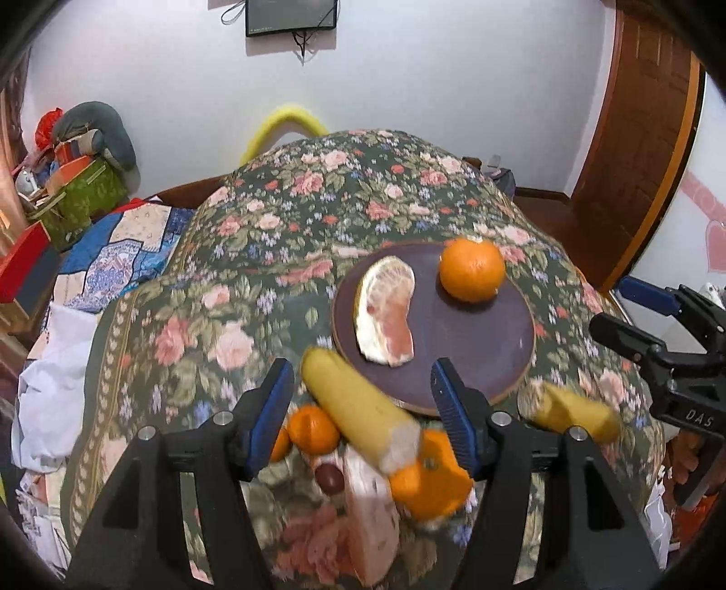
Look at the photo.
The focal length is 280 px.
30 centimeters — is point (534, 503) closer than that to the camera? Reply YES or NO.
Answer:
YES
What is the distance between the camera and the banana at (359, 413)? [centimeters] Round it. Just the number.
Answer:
14
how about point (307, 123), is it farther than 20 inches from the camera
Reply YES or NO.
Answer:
YES
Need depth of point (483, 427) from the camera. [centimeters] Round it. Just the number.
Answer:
7
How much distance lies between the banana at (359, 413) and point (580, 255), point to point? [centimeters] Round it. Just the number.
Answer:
193
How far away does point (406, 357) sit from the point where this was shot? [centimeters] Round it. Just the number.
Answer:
23
